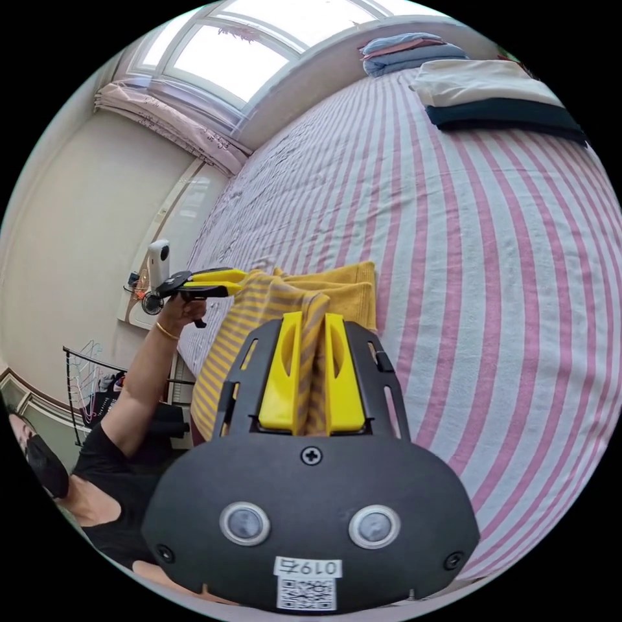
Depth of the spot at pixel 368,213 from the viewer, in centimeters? 29.3 centimeters
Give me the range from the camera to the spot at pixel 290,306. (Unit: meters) 0.266 meters
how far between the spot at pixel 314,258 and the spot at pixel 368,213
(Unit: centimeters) 13.9 centimeters
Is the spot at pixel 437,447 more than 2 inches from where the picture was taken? yes
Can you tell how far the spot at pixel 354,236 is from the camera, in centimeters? 30.3 centimeters
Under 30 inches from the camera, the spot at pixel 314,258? yes
